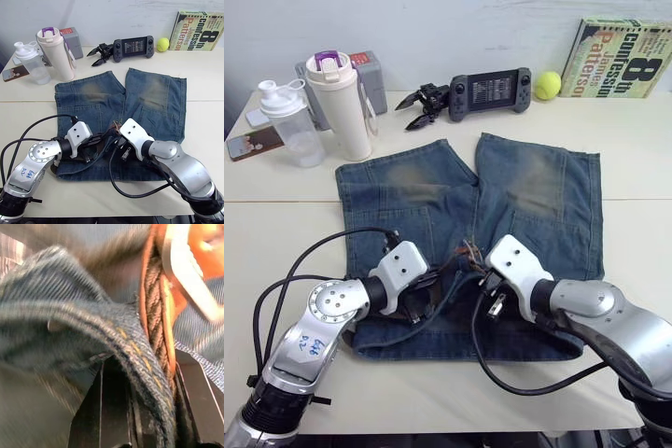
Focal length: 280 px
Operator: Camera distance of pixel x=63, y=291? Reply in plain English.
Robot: Relative to the camera, pixel x=63, y=291 sits at a depth of 3.3 inches.
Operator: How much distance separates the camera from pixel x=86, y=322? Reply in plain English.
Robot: The distance from the camera to pixel x=86, y=322 is 2.6 inches.
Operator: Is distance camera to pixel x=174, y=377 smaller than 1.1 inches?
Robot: No
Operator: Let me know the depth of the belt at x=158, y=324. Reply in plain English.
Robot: The distance between the lens and the belt at x=158, y=324 is 2.6 inches.
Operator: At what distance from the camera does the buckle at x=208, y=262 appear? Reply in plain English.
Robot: The range from the camera to the buckle at x=208, y=262 is 3.0 inches.
